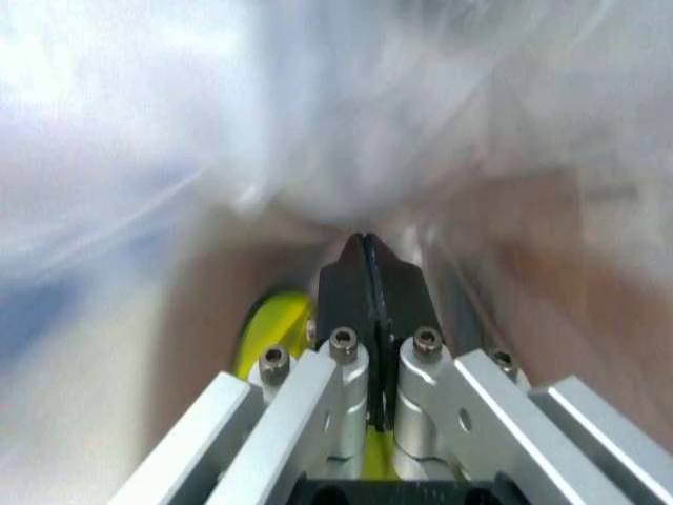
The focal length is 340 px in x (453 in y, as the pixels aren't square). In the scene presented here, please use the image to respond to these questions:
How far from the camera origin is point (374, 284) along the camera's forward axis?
0.11 metres

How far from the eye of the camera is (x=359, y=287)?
11.0 cm

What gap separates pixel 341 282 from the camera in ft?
0.37

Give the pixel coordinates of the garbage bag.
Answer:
(348, 127)
